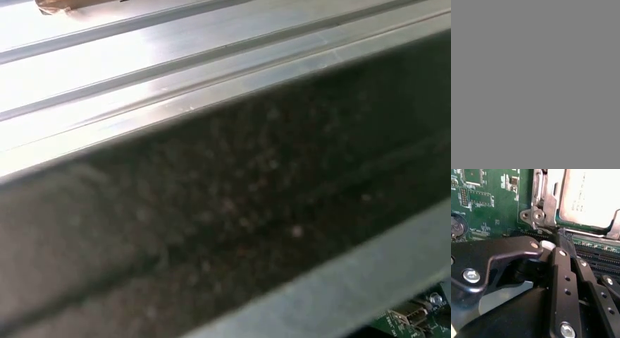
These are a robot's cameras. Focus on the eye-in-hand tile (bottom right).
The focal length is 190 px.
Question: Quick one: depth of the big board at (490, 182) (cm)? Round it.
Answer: 15 cm

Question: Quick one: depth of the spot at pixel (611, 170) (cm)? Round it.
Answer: 11 cm

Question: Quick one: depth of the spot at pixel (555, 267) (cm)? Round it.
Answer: 10 cm

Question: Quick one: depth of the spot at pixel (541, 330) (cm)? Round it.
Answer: 7 cm

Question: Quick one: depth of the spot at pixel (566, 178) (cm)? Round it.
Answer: 12 cm

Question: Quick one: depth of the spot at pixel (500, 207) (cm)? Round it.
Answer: 16 cm

